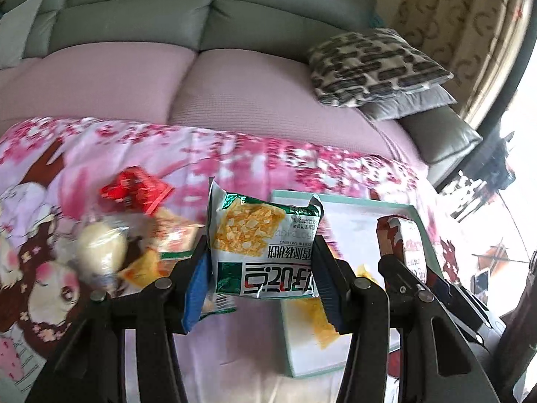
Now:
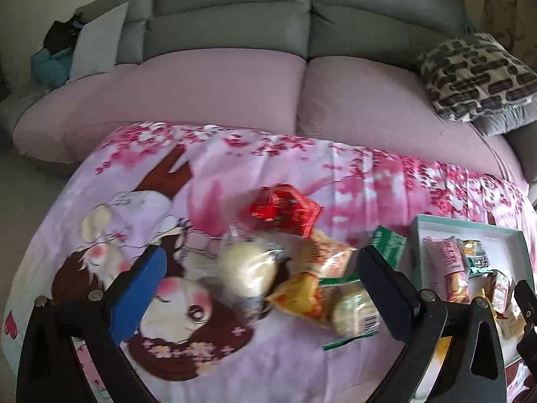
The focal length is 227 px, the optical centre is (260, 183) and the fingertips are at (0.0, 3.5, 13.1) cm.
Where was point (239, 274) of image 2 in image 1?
[89, 252]
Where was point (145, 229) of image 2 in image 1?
[26, 219]
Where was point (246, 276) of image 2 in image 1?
[94, 253]
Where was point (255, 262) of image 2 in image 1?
[102, 239]
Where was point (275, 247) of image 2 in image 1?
[121, 224]
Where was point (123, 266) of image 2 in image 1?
[11, 255]
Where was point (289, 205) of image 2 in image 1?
[134, 185]
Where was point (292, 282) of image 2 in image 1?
[137, 257]
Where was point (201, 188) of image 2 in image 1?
[70, 176]
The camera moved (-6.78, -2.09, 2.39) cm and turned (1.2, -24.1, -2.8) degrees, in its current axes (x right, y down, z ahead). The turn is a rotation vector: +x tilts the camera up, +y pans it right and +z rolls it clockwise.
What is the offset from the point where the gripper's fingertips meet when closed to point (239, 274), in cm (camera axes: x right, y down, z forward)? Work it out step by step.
Match in image 1: (89, 252)
Lens distortion: too large to triangulate
Estimated depth ≈ 19.2 cm
Right of the camera ≈ -1.8 cm
Down from the camera ≈ 8.2 cm
From the fingertips = (right, down, depth) − fingertips = (-1.8, 8.2, 19.2) − (0.0, 3.5, 13.1) = (-1.8, 4.7, 6.1) cm
Between the fingers? no
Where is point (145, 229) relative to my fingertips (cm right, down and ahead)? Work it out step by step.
Match in image 1: (26, 219)
Lens distortion: too large to triangulate
Estimated depth ≈ 26.4 cm
Right of the camera ≈ -14.9 cm
Down from the camera ≈ 6.0 cm
From the fingertips = (right, down, depth) − fingertips = (-14.9, 6.0, 26.4) − (0.0, 3.5, 13.1) = (-14.9, 2.5, 13.3) cm
Between the fingers? no
